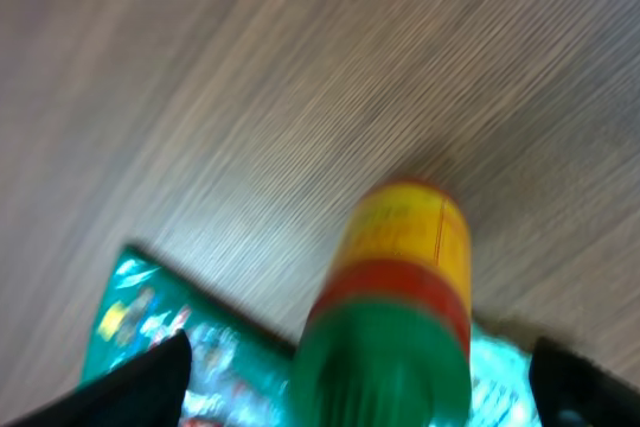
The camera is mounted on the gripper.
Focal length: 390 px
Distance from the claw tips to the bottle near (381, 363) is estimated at 0.007m.
